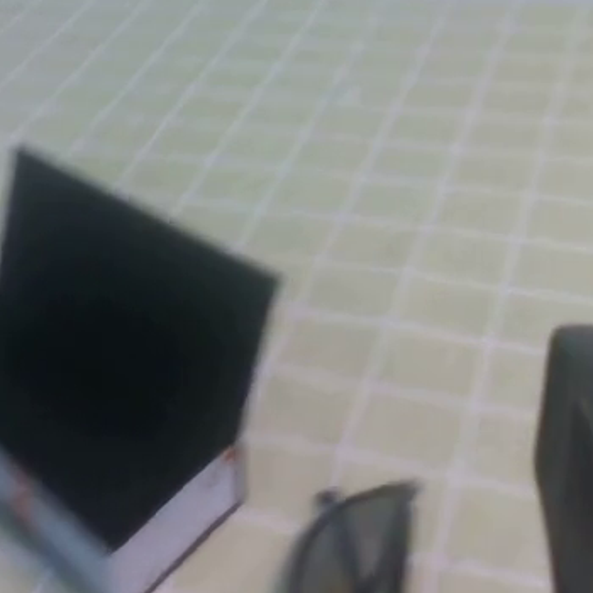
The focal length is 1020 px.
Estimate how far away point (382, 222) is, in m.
0.590
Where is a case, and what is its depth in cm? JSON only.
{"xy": [94, 375], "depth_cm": 45.2}
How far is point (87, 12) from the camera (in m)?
0.867
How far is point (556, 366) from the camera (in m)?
0.111
